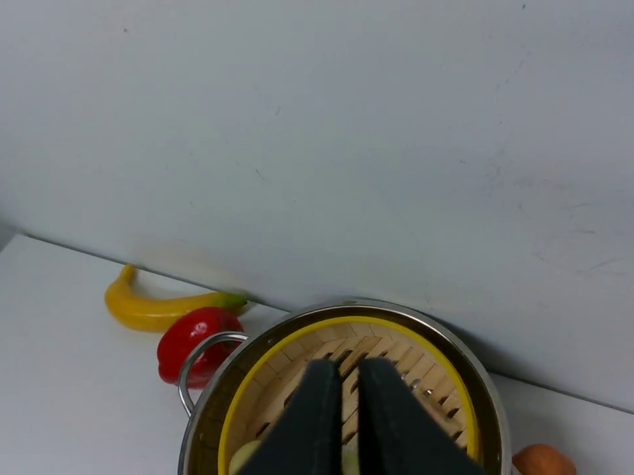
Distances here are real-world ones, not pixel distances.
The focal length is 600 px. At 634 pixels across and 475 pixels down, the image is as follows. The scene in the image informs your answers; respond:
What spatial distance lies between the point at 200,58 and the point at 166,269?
39.5cm

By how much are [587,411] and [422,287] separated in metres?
0.19

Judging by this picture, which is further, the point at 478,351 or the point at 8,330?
the point at 8,330

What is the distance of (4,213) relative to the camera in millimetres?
807

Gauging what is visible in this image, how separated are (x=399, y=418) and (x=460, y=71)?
257 millimetres

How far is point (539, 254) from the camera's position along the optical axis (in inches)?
15.91

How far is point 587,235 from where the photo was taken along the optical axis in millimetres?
369

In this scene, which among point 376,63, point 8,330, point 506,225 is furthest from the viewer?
point 8,330

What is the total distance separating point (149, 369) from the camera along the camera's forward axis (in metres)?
0.65

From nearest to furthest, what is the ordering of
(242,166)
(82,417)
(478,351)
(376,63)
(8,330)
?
(376,63), (242,166), (478,351), (82,417), (8,330)

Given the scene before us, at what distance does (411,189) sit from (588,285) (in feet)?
0.45

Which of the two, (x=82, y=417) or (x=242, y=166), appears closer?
(x=242, y=166)

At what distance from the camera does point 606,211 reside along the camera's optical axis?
1.138 ft

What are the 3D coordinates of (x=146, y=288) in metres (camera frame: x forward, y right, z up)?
(0.722, -0.204, -0.062)

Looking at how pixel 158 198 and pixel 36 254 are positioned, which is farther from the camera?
pixel 36 254

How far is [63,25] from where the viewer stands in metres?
0.42

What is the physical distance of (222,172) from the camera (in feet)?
1.61

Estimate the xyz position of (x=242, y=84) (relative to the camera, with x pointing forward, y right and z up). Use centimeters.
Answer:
(39.3, -4.8, 10.0)

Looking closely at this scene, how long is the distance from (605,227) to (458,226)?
95mm

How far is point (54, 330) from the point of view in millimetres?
713

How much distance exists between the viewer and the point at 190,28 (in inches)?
14.56

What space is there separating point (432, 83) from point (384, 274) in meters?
0.23

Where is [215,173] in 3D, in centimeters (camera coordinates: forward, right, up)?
(49.7, -8.4, 5.3)
